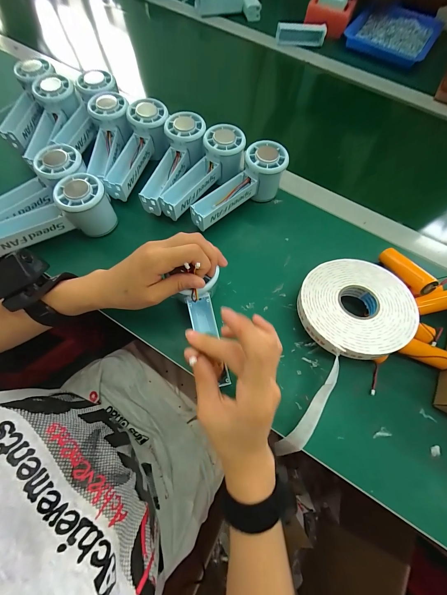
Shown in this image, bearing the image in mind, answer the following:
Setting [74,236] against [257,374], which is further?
[74,236]

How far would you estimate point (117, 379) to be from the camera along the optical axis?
0.393 metres

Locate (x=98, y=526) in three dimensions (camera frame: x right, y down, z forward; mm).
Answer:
(-91, 167, 177)

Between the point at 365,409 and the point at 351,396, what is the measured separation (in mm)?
20

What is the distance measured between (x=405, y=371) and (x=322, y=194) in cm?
28.0

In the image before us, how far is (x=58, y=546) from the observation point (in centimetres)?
16.1

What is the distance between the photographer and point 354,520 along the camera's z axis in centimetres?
57.5

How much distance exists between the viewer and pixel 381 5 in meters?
0.606

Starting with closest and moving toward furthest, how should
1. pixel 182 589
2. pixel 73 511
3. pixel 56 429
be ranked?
pixel 73 511
pixel 56 429
pixel 182 589

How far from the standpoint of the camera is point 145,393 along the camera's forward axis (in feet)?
1.310

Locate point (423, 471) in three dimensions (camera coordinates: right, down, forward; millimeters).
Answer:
(201, 176, 244)

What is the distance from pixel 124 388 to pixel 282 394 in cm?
26.0

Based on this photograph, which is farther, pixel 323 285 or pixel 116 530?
pixel 323 285

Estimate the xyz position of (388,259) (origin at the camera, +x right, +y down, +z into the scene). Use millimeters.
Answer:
(217, -50, 320)

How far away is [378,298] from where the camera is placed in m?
0.268

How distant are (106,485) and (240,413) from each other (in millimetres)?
139

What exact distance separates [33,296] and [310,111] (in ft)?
3.029

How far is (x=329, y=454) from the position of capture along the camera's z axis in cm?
24.8

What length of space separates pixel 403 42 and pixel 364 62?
7.7 centimetres

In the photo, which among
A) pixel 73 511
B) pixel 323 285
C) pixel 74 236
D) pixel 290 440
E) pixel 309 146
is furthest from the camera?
pixel 309 146

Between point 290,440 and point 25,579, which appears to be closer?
point 25,579

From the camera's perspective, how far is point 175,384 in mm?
428

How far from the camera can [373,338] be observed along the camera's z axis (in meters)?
0.246
